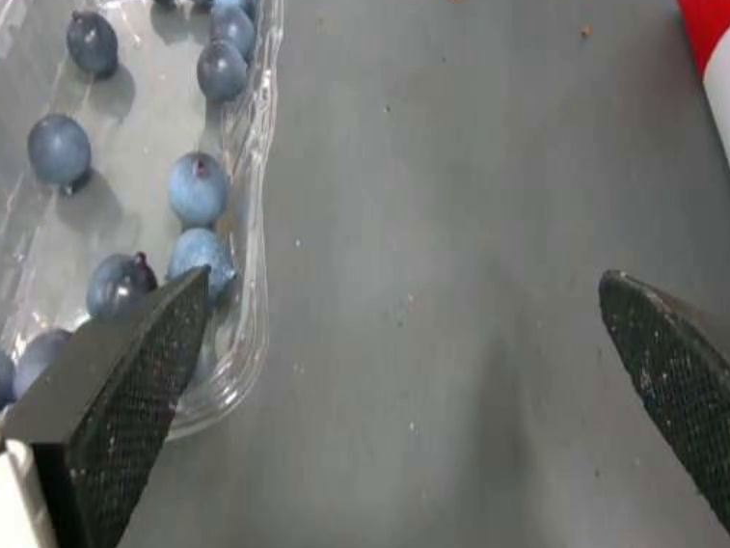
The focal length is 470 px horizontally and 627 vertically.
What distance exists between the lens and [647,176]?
212 millimetres

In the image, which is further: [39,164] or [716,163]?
[716,163]

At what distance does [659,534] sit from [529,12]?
0.217 m

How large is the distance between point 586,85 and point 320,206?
15.4 centimetres

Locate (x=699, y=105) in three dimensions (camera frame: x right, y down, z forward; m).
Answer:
(0.176, -0.066, 0.243)

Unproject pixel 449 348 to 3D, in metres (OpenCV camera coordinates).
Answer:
(0.029, 0.019, 0.162)

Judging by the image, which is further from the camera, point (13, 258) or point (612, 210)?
point (612, 210)

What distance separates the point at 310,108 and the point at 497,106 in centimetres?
9.0

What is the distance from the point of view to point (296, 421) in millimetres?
145

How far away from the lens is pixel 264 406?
14.6 cm

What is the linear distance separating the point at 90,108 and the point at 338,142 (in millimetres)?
108

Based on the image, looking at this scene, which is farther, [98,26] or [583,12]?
[583,12]

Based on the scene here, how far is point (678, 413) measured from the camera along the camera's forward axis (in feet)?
0.306

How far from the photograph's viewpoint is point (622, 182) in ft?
0.685

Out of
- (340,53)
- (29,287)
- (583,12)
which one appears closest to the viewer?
(29,287)

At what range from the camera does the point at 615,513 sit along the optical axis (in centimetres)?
14.1

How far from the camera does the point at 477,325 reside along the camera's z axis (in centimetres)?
16.8

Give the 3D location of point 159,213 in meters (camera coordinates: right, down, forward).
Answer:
(-0.078, -0.017, 0.177)

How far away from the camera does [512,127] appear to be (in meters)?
0.220

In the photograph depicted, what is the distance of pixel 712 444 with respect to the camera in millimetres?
84

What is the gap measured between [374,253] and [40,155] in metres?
0.124

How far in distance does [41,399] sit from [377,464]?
91 millimetres

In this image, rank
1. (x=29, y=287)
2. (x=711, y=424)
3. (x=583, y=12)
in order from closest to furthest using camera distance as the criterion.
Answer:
1. (x=711, y=424)
2. (x=29, y=287)
3. (x=583, y=12)
